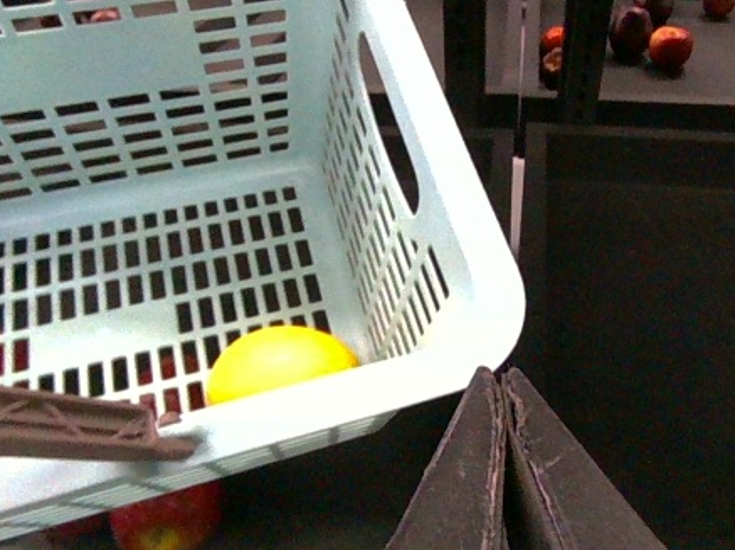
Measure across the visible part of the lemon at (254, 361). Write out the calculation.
Physical span ≈ 7.2 cm
Opposite edges: (208, 374), (339, 340)
Span in the image = √((339 − 208)² + (374 − 340)²) = 135 px
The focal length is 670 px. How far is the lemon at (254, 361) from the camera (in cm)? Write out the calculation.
Distance = focal length × physical span ÷ span in the image = 670 × 7.2 ÷ 135 = 35.7 cm
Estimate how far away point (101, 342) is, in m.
0.409
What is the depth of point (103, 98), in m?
0.399
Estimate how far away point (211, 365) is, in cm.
40.7
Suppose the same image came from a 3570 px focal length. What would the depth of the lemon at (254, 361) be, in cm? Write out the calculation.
Distance = focal length × physical span ÷ span in the image = 3570 × 7.2 ÷ 135 = 190.4 cm
